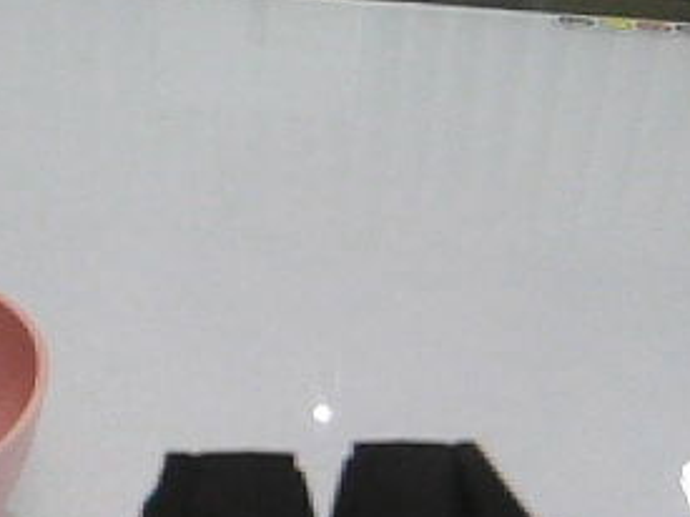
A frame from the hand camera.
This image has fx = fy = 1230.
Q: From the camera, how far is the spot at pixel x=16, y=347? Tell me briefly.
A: I'd say 0.375 m.
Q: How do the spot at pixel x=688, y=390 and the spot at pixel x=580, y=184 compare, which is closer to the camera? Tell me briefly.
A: The spot at pixel x=688, y=390 is closest.
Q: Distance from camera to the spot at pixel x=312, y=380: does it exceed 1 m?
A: no
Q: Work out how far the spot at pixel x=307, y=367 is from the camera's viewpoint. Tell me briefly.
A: Close to 0.477 m.
